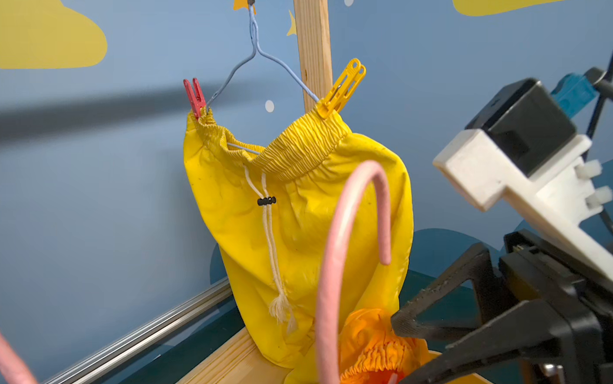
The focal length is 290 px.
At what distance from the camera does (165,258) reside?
0.573 m

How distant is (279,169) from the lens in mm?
344

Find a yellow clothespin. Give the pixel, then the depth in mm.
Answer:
[342,89], 294 mm

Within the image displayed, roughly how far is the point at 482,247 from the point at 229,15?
1.982 feet

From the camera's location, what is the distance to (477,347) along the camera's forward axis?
0.118 metres

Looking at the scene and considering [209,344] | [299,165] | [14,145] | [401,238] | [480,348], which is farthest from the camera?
[209,344]

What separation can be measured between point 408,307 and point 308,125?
0.196 metres

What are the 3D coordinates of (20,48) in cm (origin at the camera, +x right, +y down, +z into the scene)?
(-35.3, -16.1, 42.6)

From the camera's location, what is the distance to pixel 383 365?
0.616 feet

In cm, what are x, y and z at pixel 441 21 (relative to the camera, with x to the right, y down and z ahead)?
(25.1, -28.6, 57.0)

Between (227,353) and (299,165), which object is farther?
(227,353)

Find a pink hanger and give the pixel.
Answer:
(327, 319)

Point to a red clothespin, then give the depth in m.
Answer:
[194,97], 0.437 m

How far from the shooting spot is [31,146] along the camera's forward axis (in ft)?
1.434

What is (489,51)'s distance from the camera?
1.733 ft

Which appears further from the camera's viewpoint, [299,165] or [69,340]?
[69,340]

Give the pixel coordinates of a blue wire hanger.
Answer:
(255, 48)

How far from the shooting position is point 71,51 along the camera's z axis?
1.510 feet

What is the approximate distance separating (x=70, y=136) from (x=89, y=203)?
9.3 centimetres

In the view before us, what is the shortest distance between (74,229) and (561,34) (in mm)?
799

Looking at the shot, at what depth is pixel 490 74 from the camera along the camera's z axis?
536 millimetres
